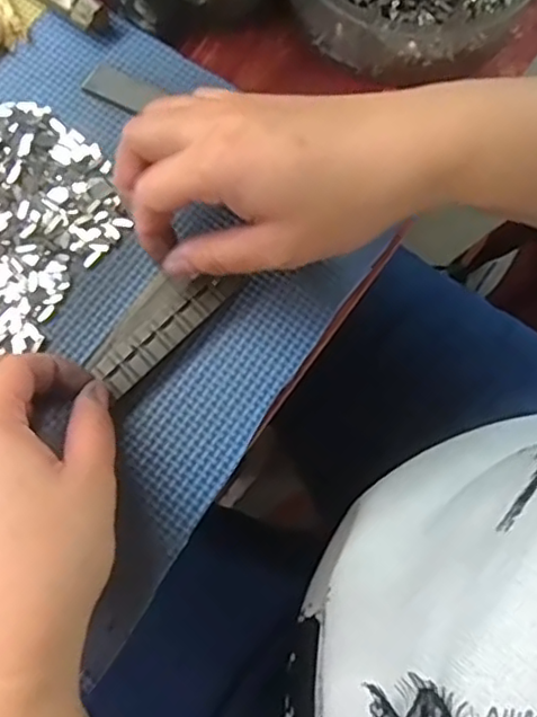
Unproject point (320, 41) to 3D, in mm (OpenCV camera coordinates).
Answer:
(28, -177, 377)

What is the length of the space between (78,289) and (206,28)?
175 millimetres

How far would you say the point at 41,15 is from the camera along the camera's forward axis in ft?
1.211

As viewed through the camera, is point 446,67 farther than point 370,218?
Yes

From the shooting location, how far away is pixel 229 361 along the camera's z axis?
1.071 feet

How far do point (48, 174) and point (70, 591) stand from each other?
20.4 centimetres

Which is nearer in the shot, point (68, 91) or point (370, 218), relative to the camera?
point (370, 218)

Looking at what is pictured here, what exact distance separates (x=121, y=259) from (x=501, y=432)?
0.804 feet

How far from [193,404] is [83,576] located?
0.102 metres

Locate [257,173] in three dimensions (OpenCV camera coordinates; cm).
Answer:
(-0.5, -7.0, 25.7)

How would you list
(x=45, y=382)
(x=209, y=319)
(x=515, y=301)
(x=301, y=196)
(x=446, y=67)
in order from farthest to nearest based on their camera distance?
(x=515, y=301)
(x=446, y=67)
(x=209, y=319)
(x=45, y=382)
(x=301, y=196)

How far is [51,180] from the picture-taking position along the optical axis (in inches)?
13.08

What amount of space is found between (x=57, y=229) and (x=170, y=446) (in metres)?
0.122

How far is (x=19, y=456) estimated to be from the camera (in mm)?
237

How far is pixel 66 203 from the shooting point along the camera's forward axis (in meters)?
0.332

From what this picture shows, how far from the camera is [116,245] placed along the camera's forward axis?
33.7 centimetres

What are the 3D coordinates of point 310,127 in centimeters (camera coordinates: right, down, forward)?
(1.5, -8.6, 25.3)

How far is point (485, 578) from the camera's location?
0.247 meters

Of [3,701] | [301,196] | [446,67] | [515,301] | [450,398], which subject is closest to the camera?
[3,701]

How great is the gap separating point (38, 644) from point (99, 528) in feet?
0.148

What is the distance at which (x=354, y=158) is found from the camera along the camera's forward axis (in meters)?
0.255

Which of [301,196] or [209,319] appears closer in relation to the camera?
[301,196]

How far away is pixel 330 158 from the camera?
0.254 metres
